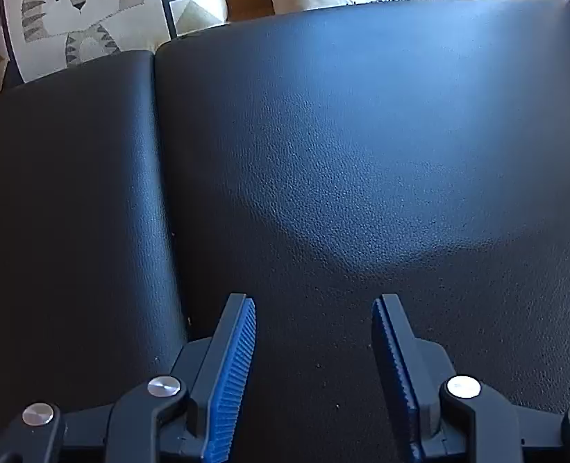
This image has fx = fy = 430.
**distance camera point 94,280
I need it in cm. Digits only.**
23.3

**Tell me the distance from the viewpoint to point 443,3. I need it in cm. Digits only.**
43.2

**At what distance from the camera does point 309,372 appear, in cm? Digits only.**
19.3

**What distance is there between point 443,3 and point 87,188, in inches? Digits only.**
17.2

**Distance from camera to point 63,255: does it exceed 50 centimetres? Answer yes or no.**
no

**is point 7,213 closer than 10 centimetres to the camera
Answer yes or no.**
no

